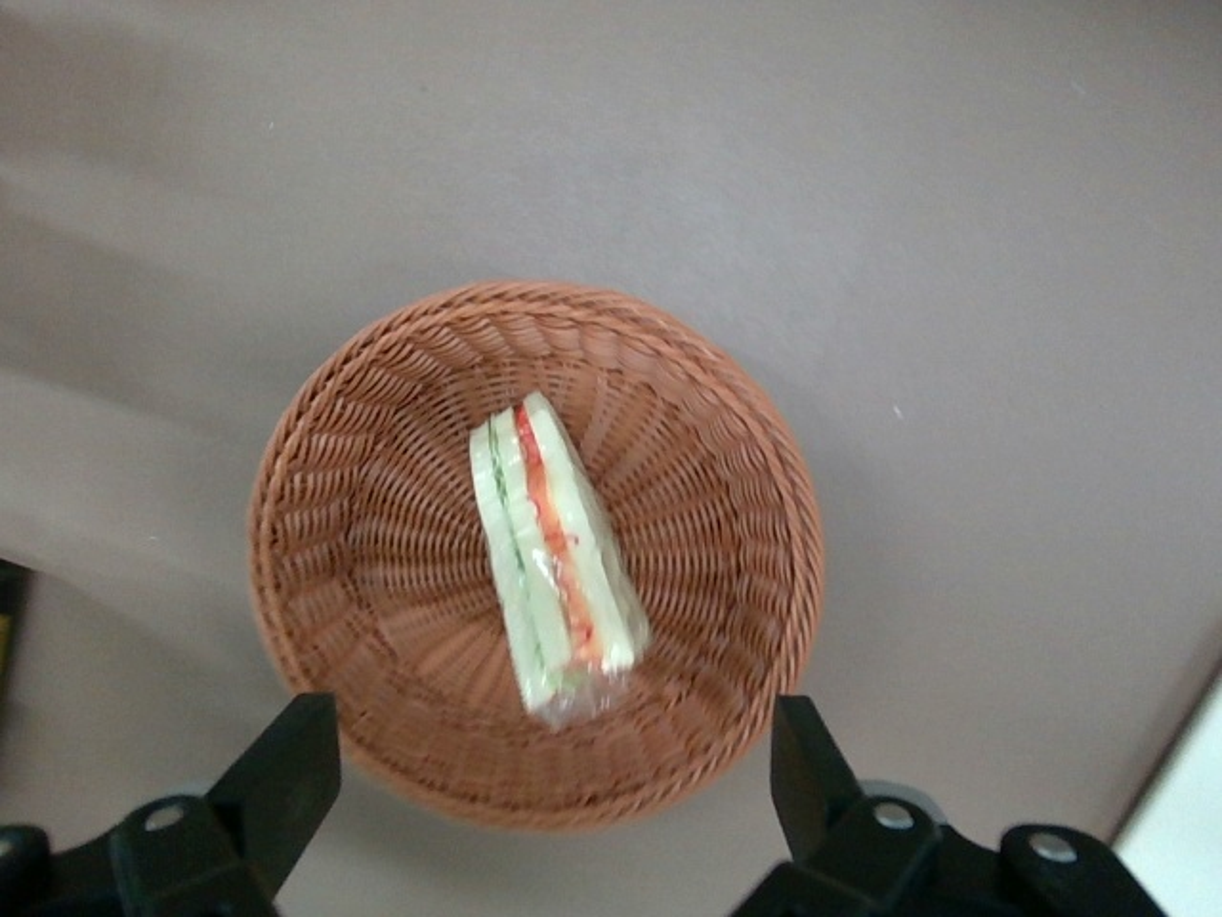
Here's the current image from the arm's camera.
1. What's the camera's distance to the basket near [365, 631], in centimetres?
approximately 42.7 cm
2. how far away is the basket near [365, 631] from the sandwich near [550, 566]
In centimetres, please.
approximately 16.1 cm
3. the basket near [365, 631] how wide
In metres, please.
approximately 0.290 m
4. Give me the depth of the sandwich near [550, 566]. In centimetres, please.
approximately 32.7 cm
